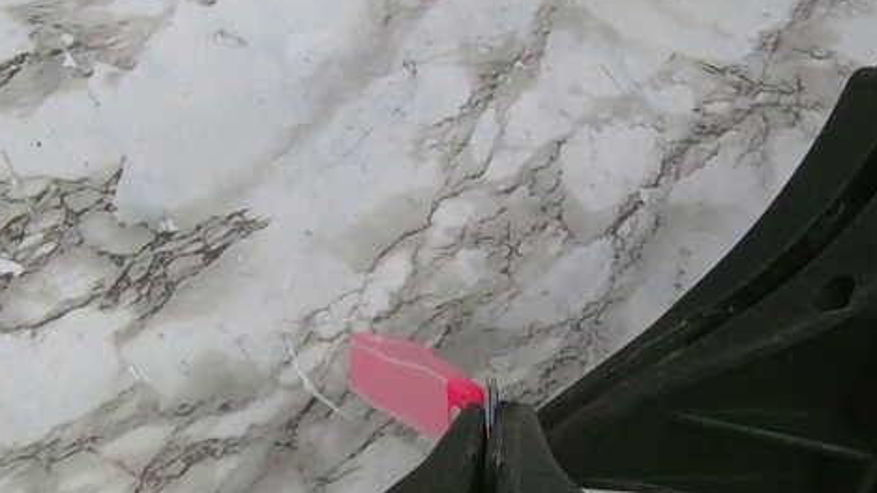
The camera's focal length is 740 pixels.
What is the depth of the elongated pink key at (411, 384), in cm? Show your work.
Physical size ≈ 2.2 cm
Edges: (393, 417), (430, 350)
Size in the image = √((430 - 393)² + (417 - 350)²) = 77 px
Depth = focal length × physical size / size in the image = 740 × 2.2 / 77 = 21.1 cm
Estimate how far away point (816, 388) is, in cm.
17.4
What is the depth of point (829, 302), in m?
0.15
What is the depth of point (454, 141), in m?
0.35
